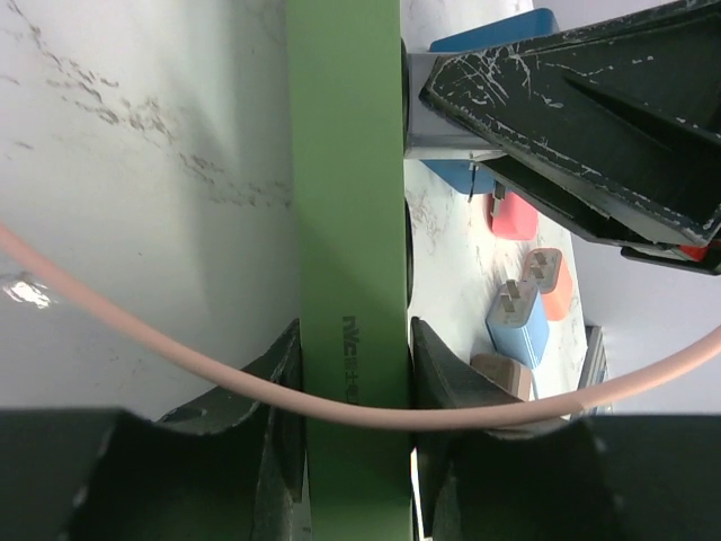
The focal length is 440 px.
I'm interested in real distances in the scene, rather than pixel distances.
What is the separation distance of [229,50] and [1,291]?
0.087m

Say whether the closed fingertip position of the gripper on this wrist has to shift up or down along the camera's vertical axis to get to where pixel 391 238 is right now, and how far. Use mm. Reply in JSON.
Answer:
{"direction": "up", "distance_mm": 27}

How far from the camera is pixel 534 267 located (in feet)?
1.112

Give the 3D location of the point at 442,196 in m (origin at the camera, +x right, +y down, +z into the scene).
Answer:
(0.040, -0.040, 0.234)

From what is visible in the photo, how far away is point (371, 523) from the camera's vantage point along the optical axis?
0.118 meters

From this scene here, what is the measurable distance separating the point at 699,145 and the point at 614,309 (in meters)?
0.543

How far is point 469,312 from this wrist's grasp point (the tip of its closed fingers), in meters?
0.133

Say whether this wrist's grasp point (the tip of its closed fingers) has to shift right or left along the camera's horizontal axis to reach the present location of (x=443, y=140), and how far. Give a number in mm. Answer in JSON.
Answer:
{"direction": "right", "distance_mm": 24}

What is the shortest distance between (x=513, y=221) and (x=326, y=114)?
19.9 centimetres

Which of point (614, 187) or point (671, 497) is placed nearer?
point (671, 497)

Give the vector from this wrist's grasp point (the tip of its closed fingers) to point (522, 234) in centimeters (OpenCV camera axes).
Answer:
(10.4, -4.3, 14.2)

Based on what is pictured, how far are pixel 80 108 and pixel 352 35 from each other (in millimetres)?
64

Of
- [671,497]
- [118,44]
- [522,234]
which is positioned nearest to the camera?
[671,497]

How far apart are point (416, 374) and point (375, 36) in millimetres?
87

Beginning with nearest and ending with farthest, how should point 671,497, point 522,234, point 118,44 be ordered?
point 671,497 → point 118,44 → point 522,234

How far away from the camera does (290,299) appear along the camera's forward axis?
0.495ft

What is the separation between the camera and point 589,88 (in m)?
0.114

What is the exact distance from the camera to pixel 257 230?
139 mm

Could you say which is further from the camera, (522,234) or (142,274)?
(522,234)

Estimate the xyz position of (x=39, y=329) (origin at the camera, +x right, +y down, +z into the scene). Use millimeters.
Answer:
(-70, 12, 94)

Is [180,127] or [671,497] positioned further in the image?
[180,127]

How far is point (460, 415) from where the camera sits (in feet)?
0.234

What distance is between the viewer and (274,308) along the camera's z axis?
14.5cm

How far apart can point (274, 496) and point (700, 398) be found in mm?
735

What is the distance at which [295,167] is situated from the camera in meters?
0.108

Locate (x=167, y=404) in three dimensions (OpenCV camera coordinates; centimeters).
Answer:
(-5.3, 3.5, 11.7)

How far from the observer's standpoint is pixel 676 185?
0.116 m
